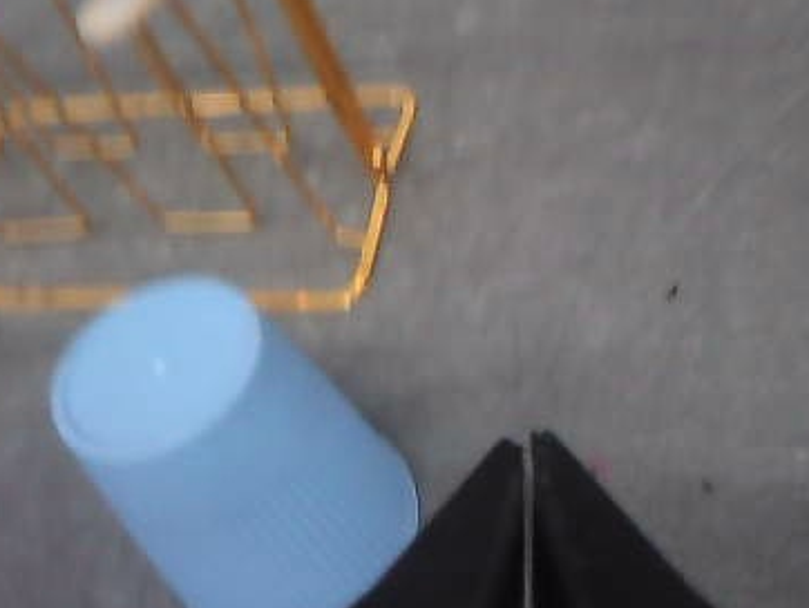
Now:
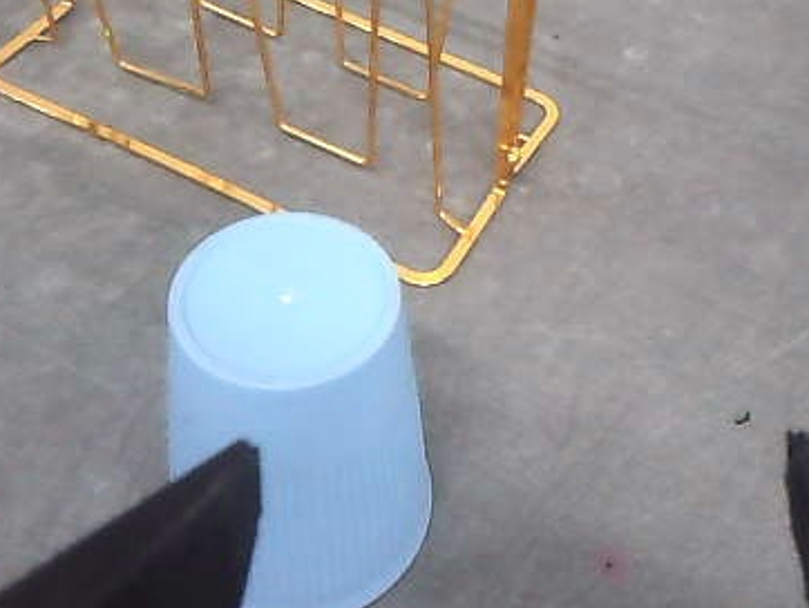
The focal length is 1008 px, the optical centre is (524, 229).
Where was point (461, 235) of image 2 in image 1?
[362, 246]
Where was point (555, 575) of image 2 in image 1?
hidden
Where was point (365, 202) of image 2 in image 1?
[268, 255]
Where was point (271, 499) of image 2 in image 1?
[233, 540]
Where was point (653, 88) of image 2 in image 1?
[493, 40]
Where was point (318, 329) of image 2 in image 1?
[196, 373]
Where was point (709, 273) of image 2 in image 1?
[599, 179]
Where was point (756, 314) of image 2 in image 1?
[653, 195]
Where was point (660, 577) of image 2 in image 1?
[643, 461]
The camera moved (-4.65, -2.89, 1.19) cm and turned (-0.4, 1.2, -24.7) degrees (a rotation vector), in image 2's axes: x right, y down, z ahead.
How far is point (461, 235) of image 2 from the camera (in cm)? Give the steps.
In image 1: (362, 246)
Lens distortion: small
With the camera's turn undone = (362, 246) rotated by (0.4, -1.2, 24.7) degrees = (350, 165)
Shift in x = 350 − 461 = -111 px
Pixels from centre = 350 − 524 = -174 px
Depth = (focal length × move right − pixels from centre × move ahead) ÷ shift = (1008 × (-4.65) − (-174) × 1.19) ÷ (-111) = (-4687.2 − (-207.06)) ÷ (-111) = -4480.14 ÷ (-111) = 40.4 cm
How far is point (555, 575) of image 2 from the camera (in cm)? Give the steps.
In image 1: hidden, so can't triangulate
Depth ≈ 32.4 cm
